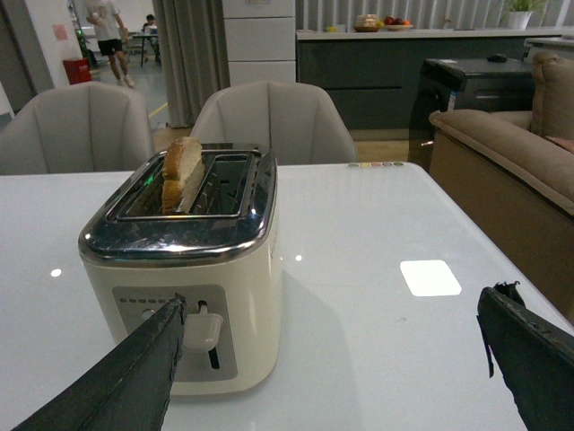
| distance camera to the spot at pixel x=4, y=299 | 49.0cm |
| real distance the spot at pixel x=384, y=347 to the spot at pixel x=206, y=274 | 25.5cm |
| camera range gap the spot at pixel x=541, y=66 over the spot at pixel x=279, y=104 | 47.5cm |
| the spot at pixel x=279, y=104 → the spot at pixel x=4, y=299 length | 79.7cm |
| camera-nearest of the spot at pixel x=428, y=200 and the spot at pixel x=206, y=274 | The spot at pixel x=206, y=274 |
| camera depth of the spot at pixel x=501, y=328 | 9.0cm |
